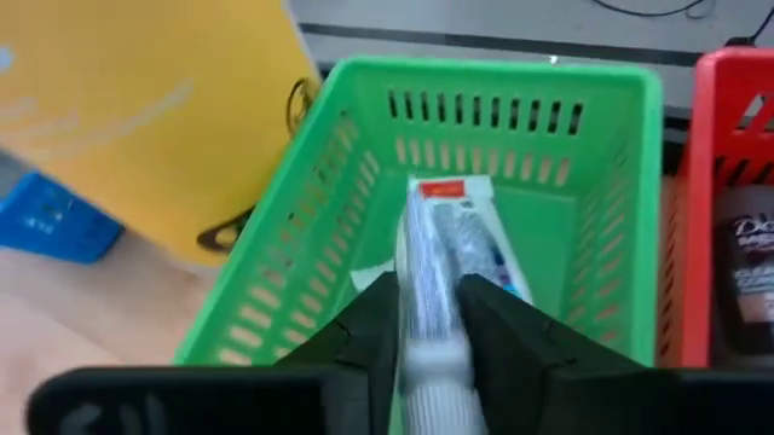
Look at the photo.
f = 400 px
- Could you estimate how far the red bin seen at (726,206) is from the fingertips of the gripper?
Options: 3.7 cm | 11.1 cm | 6.4 cm | 19.2 cm
- 11.1 cm
- In the wrist view, how should the gripper be shifted to sit in line with the white-silver tube seen at (426,273)? Report lengths in cm.
- 0.1 cm left / 0.8 cm up.
- in gripper frame, up/down to the green bin seen at (605,218)? Report lengths in cm.
- 1.1 cm up.
- teleop check: sideways distance from claw to the green bin seen at (605,218)?
Options: 6.2 cm right | 6.2 cm left
- 6.2 cm right
